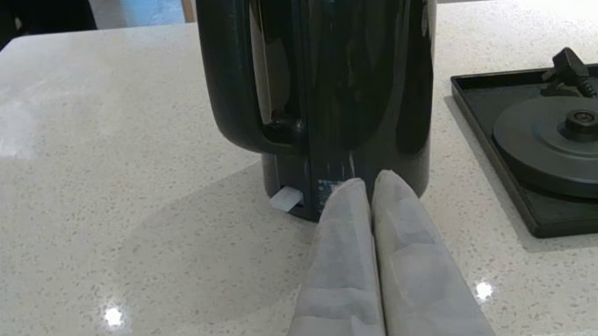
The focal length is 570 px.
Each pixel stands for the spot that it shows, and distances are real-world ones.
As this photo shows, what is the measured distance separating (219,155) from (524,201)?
0.266 metres

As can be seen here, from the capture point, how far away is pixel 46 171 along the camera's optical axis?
20.95 inches

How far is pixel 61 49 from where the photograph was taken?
78.7 cm

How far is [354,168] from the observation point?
394 mm

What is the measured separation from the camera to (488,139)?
0.495 metres

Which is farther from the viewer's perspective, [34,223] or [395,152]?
[34,223]

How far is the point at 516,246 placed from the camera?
400mm

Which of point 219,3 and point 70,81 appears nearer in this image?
point 219,3

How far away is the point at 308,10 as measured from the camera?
34.1 cm

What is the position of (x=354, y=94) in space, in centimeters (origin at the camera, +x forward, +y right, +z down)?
(36.6, 3.5, -4.6)

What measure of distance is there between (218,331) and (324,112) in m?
0.155

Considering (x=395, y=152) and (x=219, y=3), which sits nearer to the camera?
(x=219, y=3)

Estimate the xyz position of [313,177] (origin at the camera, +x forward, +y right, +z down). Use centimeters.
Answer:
(40.9, 1.0, 0.7)

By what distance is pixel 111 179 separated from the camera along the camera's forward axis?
51.1cm

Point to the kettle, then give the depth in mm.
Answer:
[350, 39], 348 mm

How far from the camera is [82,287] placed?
1.312 ft

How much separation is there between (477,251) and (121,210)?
11.08 inches

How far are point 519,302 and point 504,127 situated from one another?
0.190 meters
